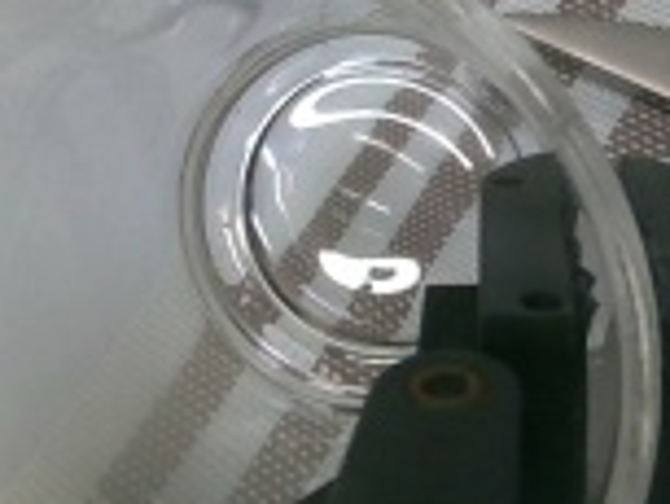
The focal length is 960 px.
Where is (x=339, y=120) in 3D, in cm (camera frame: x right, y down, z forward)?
(0.1, -2.3, 16.5)

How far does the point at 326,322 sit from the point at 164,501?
0.126 feet

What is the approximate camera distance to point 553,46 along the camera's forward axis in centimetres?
17.1

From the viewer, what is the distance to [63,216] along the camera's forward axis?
0.18 m

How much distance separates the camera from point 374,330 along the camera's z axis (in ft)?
0.52

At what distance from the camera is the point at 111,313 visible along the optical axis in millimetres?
178

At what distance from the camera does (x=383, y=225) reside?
0.16 meters

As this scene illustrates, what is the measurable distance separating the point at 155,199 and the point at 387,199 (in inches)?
1.65

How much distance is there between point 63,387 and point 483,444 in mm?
127

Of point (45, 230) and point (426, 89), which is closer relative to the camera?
point (426, 89)

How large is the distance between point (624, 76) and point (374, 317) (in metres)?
0.06

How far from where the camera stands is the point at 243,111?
169mm

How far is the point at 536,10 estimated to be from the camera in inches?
6.98

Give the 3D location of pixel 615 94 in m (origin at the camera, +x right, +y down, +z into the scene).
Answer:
(0.051, -0.029, 0.167)

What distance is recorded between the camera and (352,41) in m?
0.16

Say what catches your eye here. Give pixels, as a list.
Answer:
- glass [194,265]
